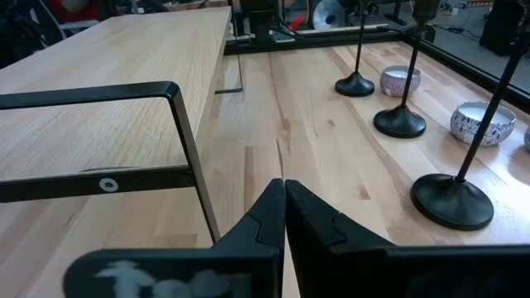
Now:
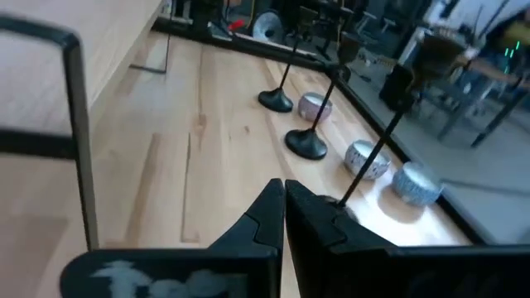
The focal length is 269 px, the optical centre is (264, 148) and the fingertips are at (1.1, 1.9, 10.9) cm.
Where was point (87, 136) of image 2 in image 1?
[198, 163]
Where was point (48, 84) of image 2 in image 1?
[162, 126]
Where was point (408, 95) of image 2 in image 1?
[523, 31]
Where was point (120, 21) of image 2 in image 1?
[198, 58]
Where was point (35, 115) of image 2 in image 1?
[159, 155]
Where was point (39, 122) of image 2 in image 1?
[163, 160]
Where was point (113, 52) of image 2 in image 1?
[200, 86]
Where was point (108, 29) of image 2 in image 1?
[191, 68]
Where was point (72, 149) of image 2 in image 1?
[191, 177]
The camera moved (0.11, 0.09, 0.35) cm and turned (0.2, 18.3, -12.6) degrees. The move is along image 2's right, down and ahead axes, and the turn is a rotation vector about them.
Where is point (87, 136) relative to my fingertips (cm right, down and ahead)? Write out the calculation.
Match in image 1: (198, 163)
Lens distortion: small
Without the rotation = (198, 163) rotated by (-0.2, -18.3, 12.6) degrees = (94, 139)
Disparity in x = 94 - 87 = 7 px, too small to triangulate
Depth by eye ~ 9.2 cm
Right of the camera = (x - centre x) * depth / focal length = (87 - 264) * 9.2 / 269 = -6.1 cm
Down from the camera = (y - centre y) * depth / focal length = (136 - 148) * 9.2 / 269 = -0.4 cm
From the fingertips = (right, down, depth) - fingertips = (-6.1, -0.4, 9.2) - (1.1, 1.9, 10.9) = (-7.2, -2.3, -1.7) cm
Between the fingers? no
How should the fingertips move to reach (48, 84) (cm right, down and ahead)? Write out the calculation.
Match in image 1: (162, 126)
Lens distortion: small
Without the rotation = (162, 126) rotated by (-0.2, -18.3, 12.6) degrees = (56, 86)
Disparity in x = 56 - 48 = 8 px, too small to triangulate
Depth by eye ~ 10.6 cm
Right of the camera = (x - centre x) * depth / focal length = (48 - 264) * 10.6 / 269 = -8.5 cm
Down from the camera = (y - centre y) * depth / focal length = (84 - 148) * 10.6 / 269 = -2.5 cm
From the fingertips = (right, down, depth) - fingertips = (-8.5, -2.5, 10.6) - (1.1, 1.9, 10.9) = (-9.6, -4.4, -0.3) cm
Between the fingers? no
